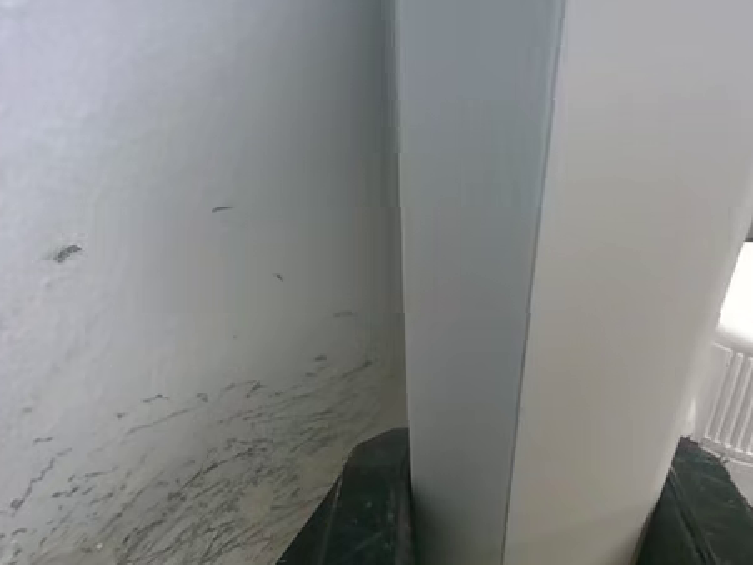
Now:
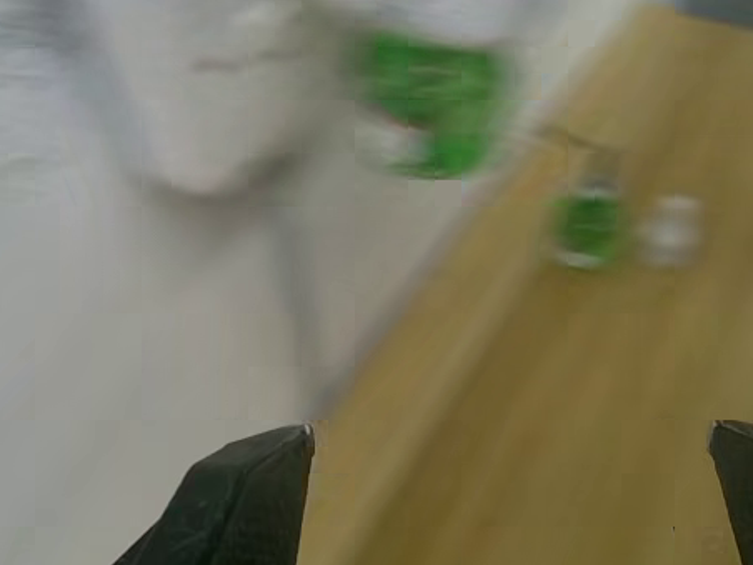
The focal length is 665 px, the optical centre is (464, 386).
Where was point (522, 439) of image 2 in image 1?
out of view
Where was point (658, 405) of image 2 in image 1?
out of view
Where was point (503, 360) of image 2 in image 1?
out of view
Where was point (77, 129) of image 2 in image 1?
out of view
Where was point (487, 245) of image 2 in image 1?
out of view
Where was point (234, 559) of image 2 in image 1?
on the gripper
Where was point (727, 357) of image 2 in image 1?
out of view
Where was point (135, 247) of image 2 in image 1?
out of view
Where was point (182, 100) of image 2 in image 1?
out of view
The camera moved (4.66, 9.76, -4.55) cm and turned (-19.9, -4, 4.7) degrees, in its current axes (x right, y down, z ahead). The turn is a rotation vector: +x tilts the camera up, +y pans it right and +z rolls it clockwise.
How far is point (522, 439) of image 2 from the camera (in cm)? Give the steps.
Same point in image 1: out of view, so can't triangulate
Depth ≈ 33.5 cm
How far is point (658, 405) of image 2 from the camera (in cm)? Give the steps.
Same point in image 1: out of view, so can't triangulate
Depth ≈ 34.5 cm
